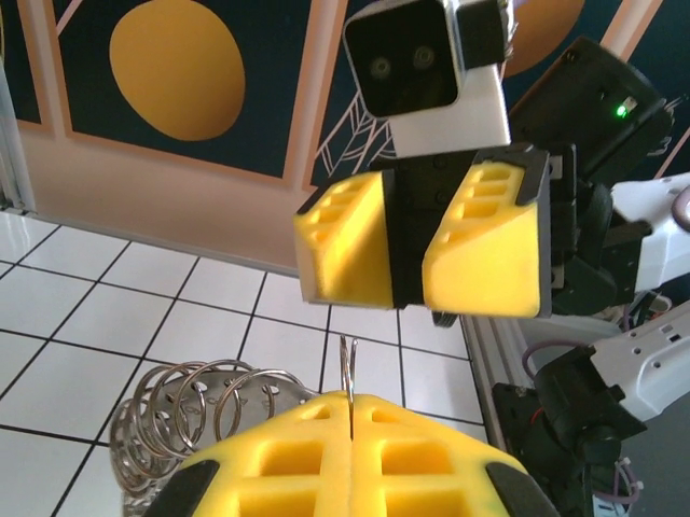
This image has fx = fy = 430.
hey which is further back, the surface at (287, 126) or the surface at (102, 219)
The surface at (102, 219), by depth.
hey which is further back, the surface at (130, 319) or the surface at (162, 168)
The surface at (162, 168), by depth.
Looking at this photo, what's the depth of the surface at (268, 309)? Use centimetres.
Approximately 57.3cm.
Find the real distance, not the image one, between the surface at (611, 40) and the surface at (102, 219). Use centimetres.
They're about 76.5cm apart.
Is the surface at (28, 274) more than 20cm from where the picture was taken?
Yep.
Could you tell me how far apart the surface at (162, 168) and the surface at (268, 309) really are? Use centimetres.
Straight line: 27.4cm.
How far are the surface at (287, 126) and the surface at (130, 319) from each other? Use centimetres.
The distance is about 32.4cm.
